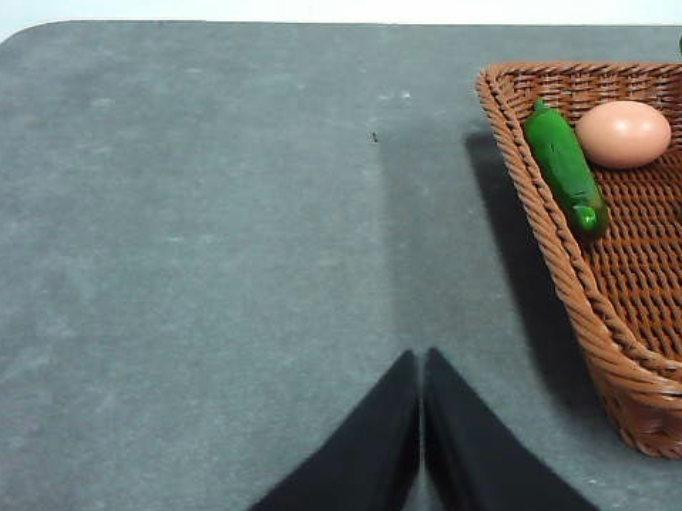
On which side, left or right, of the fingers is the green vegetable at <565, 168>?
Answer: right
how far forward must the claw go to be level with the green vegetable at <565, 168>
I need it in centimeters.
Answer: 24.4
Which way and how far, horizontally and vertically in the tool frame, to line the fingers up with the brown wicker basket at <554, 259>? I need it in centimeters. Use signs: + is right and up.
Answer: (5.0, -3.4)
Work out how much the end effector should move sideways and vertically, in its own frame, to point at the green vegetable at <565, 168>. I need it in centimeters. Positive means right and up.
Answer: (8.0, -3.4)
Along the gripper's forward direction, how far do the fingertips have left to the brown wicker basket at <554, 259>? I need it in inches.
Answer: 4.9
